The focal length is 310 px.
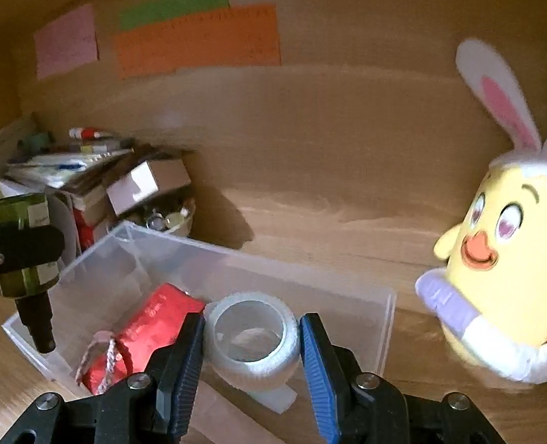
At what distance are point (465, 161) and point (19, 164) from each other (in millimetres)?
535

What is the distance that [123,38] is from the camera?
0.976ft

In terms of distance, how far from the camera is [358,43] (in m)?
0.25

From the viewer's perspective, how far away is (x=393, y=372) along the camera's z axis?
22.5 cm

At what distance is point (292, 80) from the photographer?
28.3 centimetres

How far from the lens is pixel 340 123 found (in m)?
0.29

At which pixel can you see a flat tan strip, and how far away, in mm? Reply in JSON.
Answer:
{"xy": [255, 441], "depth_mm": 170}

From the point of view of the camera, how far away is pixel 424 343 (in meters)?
0.25

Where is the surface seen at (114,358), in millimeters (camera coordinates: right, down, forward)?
(-130, 112, 215)

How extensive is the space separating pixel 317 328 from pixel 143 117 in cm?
34.5

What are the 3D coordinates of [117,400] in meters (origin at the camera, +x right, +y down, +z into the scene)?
(-0.037, 0.043, 0.059)

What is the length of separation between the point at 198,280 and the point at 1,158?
35.7 cm

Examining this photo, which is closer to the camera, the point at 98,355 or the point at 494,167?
the point at 494,167

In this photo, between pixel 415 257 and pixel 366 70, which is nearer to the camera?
pixel 366 70

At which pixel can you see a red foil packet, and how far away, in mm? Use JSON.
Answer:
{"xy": [150, 320], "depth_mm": 245}

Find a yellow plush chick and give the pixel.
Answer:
[522,265]

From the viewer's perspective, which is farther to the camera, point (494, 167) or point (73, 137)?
point (73, 137)

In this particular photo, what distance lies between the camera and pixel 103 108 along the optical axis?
13.98 inches

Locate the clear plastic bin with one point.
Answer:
[371, 315]

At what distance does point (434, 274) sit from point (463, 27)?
22.7 centimetres

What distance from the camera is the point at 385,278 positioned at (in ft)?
1.09
